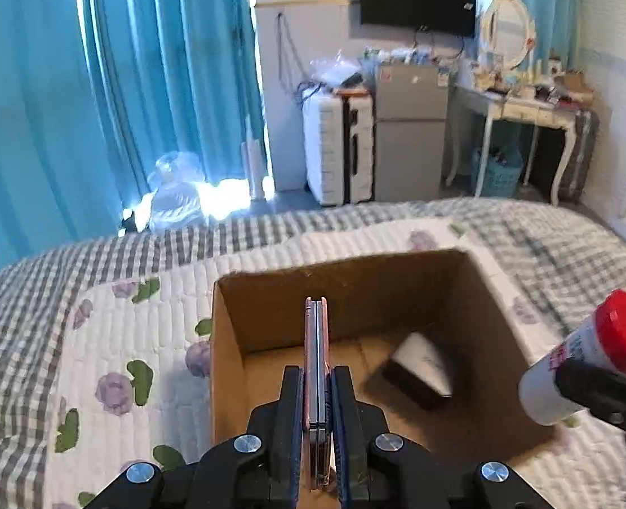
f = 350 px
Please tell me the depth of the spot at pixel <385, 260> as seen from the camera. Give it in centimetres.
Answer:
28 centimetres.
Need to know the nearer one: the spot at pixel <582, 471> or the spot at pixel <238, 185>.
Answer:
The spot at pixel <582, 471>.
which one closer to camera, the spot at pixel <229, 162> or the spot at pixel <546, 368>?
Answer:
The spot at pixel <546, 368>.
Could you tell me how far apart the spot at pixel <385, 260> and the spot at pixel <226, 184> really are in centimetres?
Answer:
201 centimetres.
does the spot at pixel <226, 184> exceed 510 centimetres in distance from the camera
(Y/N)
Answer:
N.
